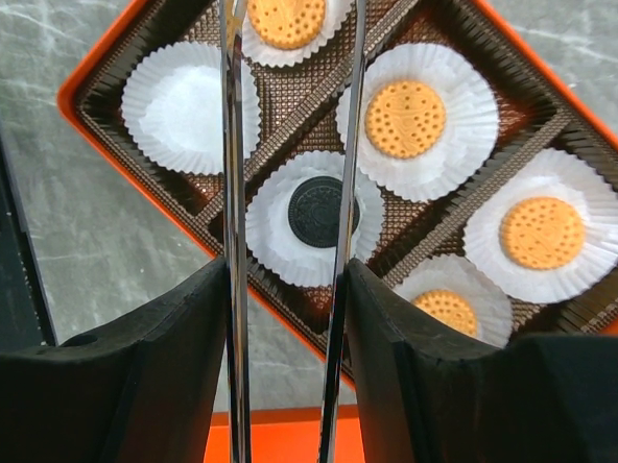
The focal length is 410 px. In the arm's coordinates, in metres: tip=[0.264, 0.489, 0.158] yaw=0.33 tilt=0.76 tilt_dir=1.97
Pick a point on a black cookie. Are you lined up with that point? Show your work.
Black cookie: at (315, 201)
Where the gripper would land if it went straight down: (308, 221)
Error right in the image ≈ 0.005 m
Error up in the image ≈ 0.013 m
Image right, in the arm's axes = (cos(yaw), sin(yaw)) = (cos(0.33), sin(0.33)) = (0.946, 0.324)
Image up, in the arm's axes = (-sin(yaw), cos(yaw)) = (-0.324, 0.946)
Move = error right · image right + error up · image up = 0.005 · (0.946, 0.324) + 0.013 · (-0.324, 0.946) = (0.001, 0.014) m
Goal = tip + move = (0.264, 0.489) + (0.001, 0.014) = (0.265, 0.503) m
Length of the move = √(0.001² + 0.014²) = 0.014 m
Lined up (within 0.02 m)? 0.014 < 0.02, so yes
